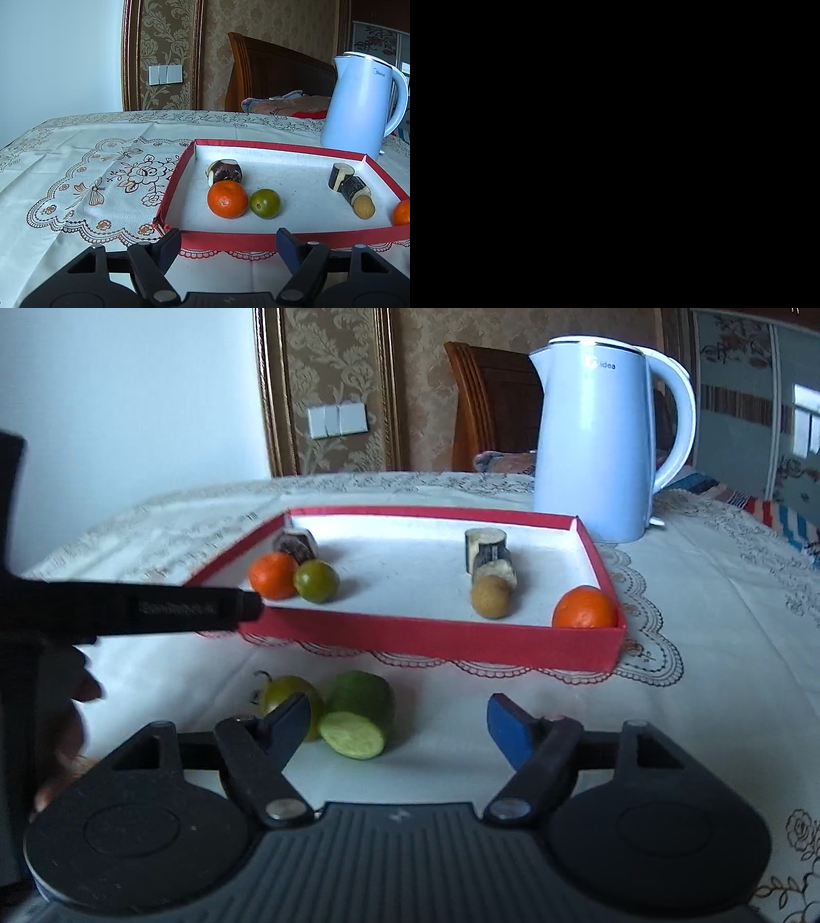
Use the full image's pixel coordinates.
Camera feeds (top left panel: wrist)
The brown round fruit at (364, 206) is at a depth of 231 mm.
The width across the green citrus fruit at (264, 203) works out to 35 mm.
